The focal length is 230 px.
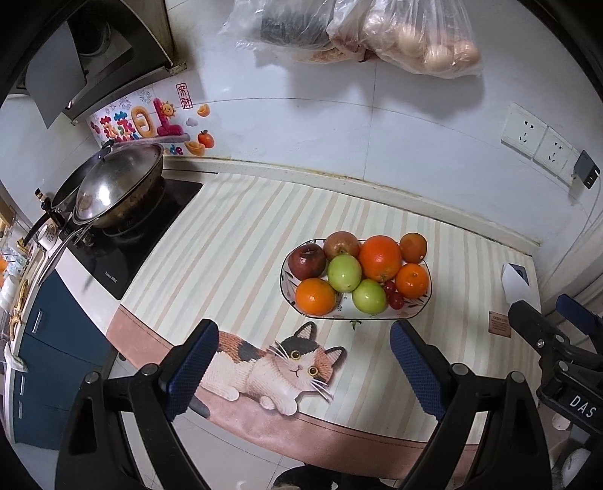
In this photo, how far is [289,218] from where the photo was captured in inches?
20.10

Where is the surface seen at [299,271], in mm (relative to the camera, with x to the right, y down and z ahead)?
(-6, 26, 374)

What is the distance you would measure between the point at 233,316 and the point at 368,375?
0.25 metres

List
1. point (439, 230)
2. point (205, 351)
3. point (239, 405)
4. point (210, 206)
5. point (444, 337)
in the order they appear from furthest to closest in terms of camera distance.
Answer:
point (210, 206) > point (439, 230) > point (444, 337) > point (239, 405) > point (205, 351)

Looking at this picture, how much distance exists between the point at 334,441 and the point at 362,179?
20.74 inches

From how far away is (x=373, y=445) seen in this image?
0.25 metres

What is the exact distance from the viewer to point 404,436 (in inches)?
10.02

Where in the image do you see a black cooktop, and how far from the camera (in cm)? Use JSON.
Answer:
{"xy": [124, 256], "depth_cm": 47.8}

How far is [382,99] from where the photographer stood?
332mm

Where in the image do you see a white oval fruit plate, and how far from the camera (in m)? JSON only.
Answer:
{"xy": [415, 311], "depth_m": 0.350}

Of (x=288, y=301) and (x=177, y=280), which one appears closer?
(x=288, y=301)

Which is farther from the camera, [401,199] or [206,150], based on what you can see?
[206,150]

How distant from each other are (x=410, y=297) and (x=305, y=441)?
29.0cm

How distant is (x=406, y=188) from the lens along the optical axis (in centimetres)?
47.6

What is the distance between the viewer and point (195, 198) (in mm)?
574

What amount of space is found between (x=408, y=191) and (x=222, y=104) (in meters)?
0.48

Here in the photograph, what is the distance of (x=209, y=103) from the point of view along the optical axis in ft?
1.46

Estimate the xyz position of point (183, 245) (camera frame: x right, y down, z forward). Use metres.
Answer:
(-0.278, -0.023, 0.488)

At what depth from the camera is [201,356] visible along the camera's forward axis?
0.295ft
